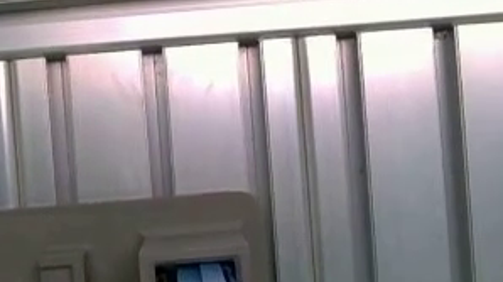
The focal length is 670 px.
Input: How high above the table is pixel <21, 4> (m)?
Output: 0.000 m
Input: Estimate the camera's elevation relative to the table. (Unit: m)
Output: 0.272 m
